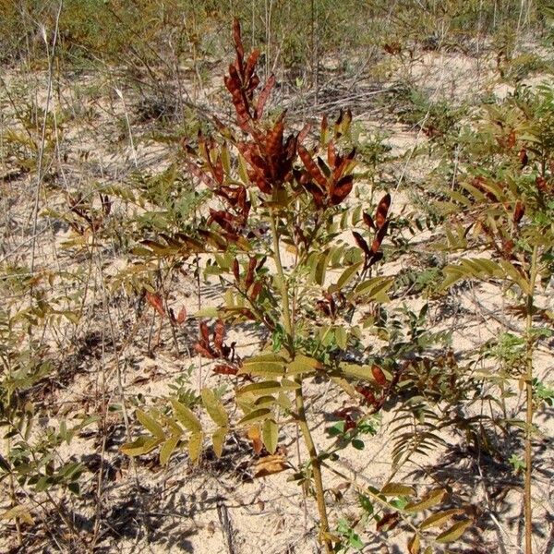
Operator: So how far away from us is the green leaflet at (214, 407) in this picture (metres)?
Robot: I'd estimate 0.683 metres.
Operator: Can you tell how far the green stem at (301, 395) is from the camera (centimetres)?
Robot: Roughly 72.9 centimetres from the viewpoint.
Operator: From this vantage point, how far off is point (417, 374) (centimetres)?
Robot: Point (417, 374) sits about 82.9 centimetres away.
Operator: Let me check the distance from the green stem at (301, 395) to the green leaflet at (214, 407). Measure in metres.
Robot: Straight line: 0.079 metres.
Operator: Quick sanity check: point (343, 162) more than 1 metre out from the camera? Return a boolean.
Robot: False
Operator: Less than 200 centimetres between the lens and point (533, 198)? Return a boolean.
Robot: True
